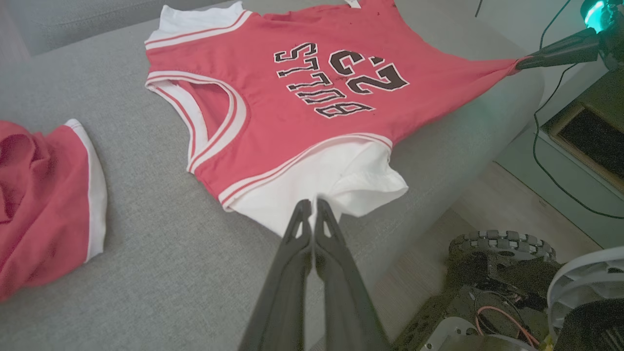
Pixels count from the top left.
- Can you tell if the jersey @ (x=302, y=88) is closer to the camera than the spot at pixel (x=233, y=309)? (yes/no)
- no
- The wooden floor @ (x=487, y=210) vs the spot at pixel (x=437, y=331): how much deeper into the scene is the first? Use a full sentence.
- From the viewpoint, the wooden floor @ (x=487, y=210) is farther than the spot at pixel (x=437, y=331) by approximately 31.8 cm.
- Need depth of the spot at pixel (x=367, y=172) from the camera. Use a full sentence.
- Measured from the camera, the spot at pixel (x=367, y=172) is 14.5 cm away.
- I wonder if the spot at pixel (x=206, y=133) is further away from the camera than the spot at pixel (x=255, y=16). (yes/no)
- no
